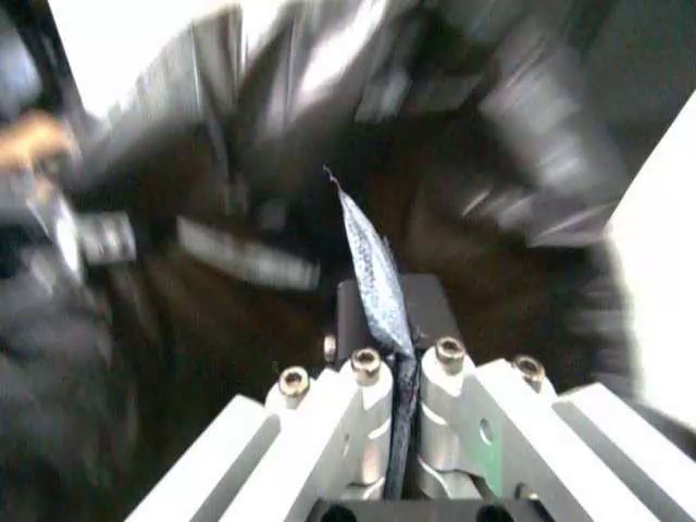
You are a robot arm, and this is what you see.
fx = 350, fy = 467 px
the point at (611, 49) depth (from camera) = 31.7 centimetres
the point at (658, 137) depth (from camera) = 34.0 centimetres
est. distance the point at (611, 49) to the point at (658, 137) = 8.6 centimetres
